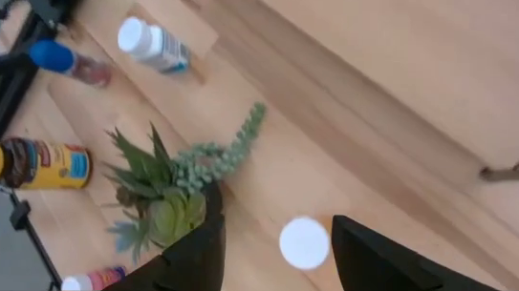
Input: If the white-capped bottle located at x=145, y=41 slid steadily rightward across the picture while the yellow-labelled dark bottle located at x=27, y=163 stayed put, would their side-to-side gap shrink at first?
Output: no
Input: Would moving the gripper left in the camera's view bring it closer to the yellow-labelled dark bottle located at x=27, y=163?
Output: yes
Input: Horizontally speaking, is the white-capped bottle located at x=145, y=41 between the white cap located at x=305, y=238 and the left edge of the image?
Output: yes
Input: In a depth visualization where nearer surfaces are drawn brighter, which would appear brighter, the white cap located at x=305, y=238 or the yellow-labelled dark bottle located at x=27, y=163?
Output: the white cap
Input: Using top-left origin pixel coordinates, which of the white cap located at x=305, y=238 or the yellow-labelled dark bottle located at x=27, y=163 has the minimum vertical coordinate?
Output: the yellow-labelled dark bottle
